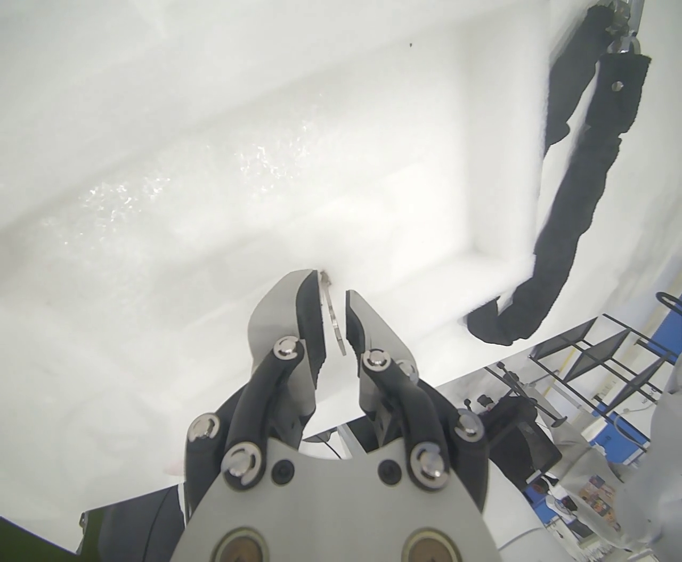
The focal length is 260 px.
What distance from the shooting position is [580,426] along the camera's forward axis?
232.2 cm

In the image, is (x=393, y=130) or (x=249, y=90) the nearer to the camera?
(x=249, y=90)

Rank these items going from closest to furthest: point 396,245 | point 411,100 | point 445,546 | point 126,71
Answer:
1. point 445,546
2. point 126,71
3. point 411,100
4. point 396,245

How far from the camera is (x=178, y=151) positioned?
94 mm

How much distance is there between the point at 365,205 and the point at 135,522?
0.687 m

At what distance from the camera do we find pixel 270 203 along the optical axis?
11.6cm

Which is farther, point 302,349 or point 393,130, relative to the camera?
point 393,130

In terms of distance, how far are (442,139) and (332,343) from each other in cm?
15.2

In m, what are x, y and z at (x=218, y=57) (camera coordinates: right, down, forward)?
(-0.042, -0.083, 0.085)

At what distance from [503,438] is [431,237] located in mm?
2042

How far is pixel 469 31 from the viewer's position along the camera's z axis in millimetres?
111

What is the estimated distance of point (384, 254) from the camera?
0.547 ft

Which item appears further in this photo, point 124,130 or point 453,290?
point 453,290

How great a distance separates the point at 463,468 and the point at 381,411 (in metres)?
0.027

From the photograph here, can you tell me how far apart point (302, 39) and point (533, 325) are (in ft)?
0.930

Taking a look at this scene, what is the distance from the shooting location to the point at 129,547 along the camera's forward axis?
0.397 m

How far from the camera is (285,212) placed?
0.121 meters

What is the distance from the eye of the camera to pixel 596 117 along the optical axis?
0.168 m

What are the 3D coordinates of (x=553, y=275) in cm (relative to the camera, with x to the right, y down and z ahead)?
(19.8, -1.5, 22.4)

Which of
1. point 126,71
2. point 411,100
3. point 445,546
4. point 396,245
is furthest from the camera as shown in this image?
point 396,245

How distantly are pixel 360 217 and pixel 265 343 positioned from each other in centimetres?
8.6

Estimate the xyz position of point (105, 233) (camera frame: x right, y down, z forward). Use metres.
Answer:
(-0.093, -0.024, 0.098)

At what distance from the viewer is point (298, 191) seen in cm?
11.8
